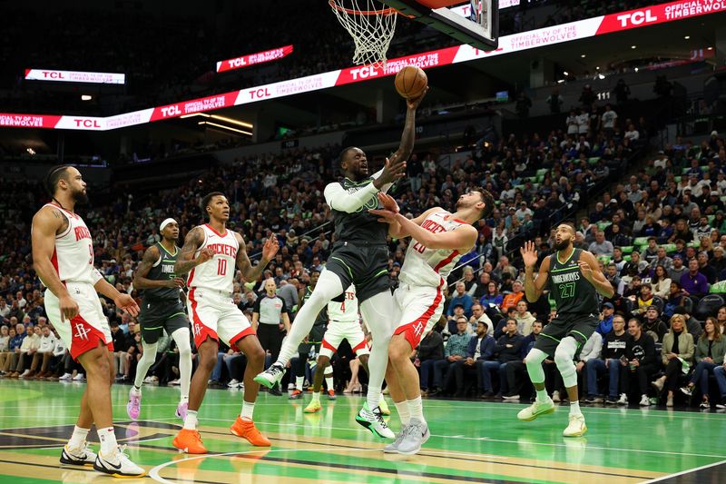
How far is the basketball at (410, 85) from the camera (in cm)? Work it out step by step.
Opposite edges: (410, 65), (410, 100)
Physical size ≈ 29.4 cm
Apparent size = 100 − 65 = 35 px
Focal length ≈ 790 px
Distance = focal length × physical size ÷ apparent size = 790 × 29.4 ÷ 35 = 663.6 cm
